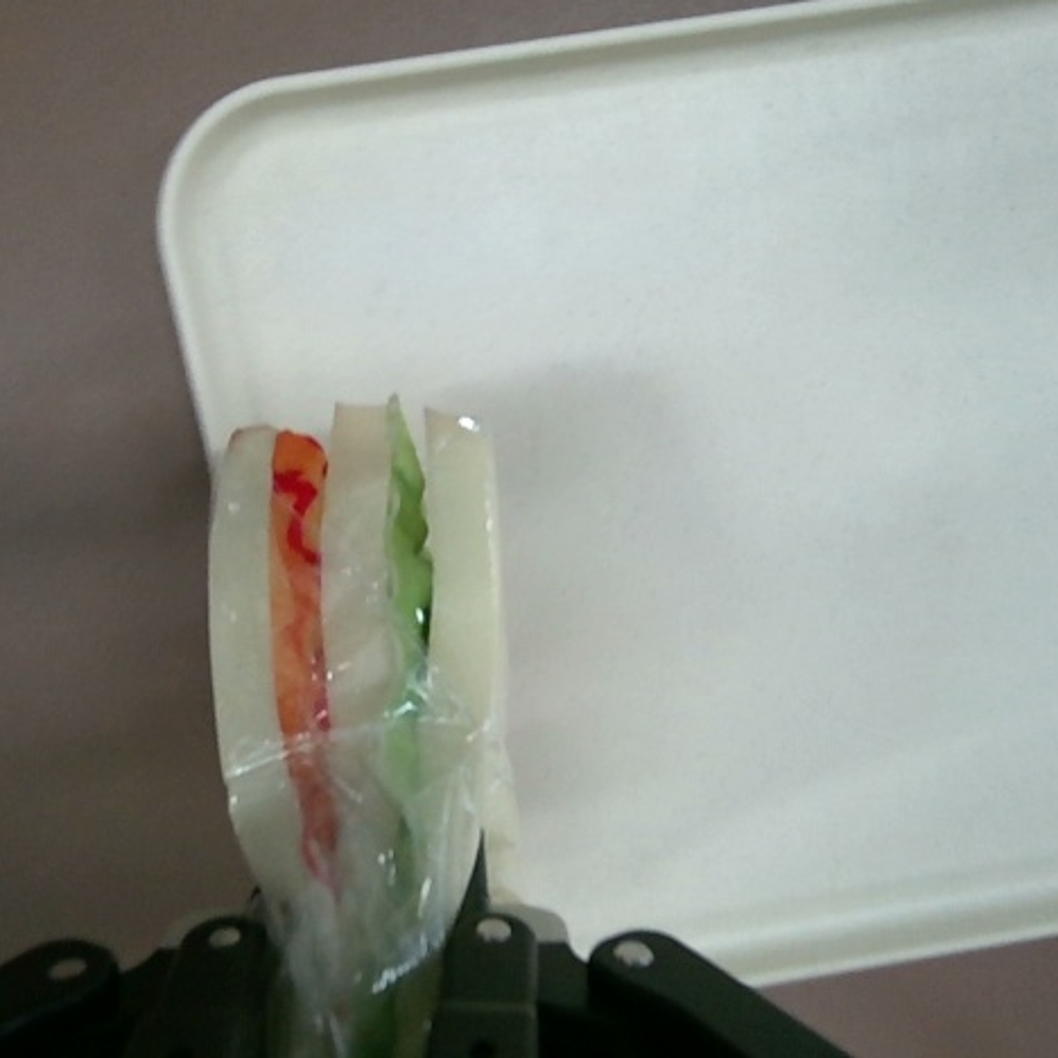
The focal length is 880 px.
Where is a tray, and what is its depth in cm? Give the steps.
Location: (853, 473)
Endpoints: (674, 23), (812, 974)
Size in pixels = √((812 - 674)² + (974 - 23)²) = 961 px
Actual size ≈ 27.9 cm
Distance from the camera = focal length × actual size / size in pixels = 880 × 27.9 / 961 = 25.5 cm
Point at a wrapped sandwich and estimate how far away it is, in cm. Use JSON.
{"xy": [365, 697], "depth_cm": 12.6}
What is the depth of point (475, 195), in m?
0.22
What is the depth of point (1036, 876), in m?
0.28
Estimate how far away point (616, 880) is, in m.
0.27
